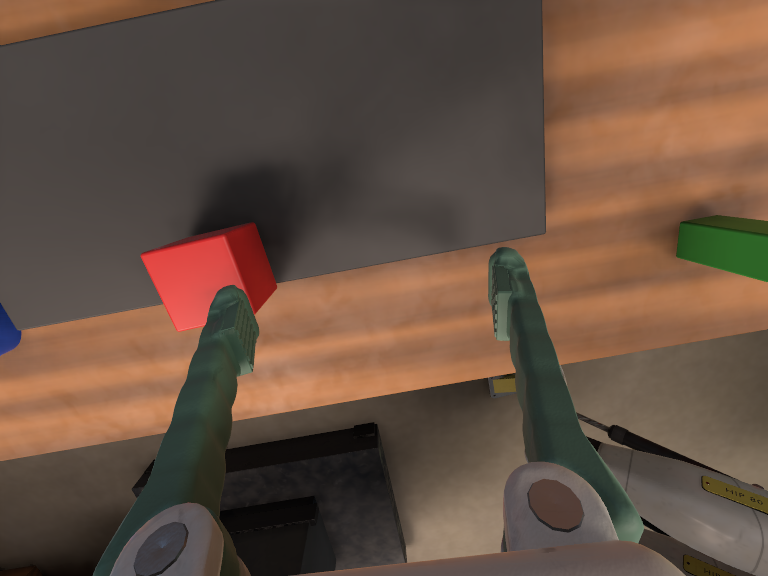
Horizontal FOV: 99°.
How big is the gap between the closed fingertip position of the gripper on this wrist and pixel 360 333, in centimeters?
11.2

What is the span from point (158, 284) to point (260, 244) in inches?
2.55

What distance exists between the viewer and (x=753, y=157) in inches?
9.62

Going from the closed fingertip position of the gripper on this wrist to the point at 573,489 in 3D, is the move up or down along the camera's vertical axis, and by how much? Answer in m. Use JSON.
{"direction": "down", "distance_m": 0.036}

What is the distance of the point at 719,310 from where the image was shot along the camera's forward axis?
285mm

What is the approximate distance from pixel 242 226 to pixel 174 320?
0.225ft

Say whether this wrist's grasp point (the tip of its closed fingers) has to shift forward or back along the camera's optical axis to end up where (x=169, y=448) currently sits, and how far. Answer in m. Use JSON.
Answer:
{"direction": "back", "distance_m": 0.088}

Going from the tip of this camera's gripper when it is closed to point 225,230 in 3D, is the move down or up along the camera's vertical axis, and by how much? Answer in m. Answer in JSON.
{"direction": "up", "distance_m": 0.038}

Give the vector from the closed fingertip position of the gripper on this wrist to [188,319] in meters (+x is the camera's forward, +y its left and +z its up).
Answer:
(0.018, 0.108, -0.016)

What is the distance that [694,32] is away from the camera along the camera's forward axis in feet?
0.713

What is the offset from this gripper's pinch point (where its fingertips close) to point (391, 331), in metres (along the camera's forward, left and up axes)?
(0.105, -0.014, -0.035)

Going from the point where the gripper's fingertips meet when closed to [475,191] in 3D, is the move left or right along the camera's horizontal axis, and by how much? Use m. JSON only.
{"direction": "right", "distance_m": 0.070}

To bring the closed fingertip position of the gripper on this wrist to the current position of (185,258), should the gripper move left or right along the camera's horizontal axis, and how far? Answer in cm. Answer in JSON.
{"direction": "left", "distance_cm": 10.2}

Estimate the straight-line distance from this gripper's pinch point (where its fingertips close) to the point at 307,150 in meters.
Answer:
0.107

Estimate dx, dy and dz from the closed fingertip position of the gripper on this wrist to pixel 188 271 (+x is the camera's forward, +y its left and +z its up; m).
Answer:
(0.008, 0.102, 0.012)

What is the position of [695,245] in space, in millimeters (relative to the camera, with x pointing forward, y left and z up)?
(248, -235, 32)

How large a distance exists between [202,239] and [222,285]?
0.027 metres

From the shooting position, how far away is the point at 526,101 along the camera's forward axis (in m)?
0.207

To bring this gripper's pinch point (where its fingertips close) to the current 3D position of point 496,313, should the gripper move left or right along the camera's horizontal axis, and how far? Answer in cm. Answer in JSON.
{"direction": "right", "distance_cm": 5.6}

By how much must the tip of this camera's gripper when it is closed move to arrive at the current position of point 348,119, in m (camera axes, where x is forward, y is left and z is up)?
(0.030, 0.015, 0.109)
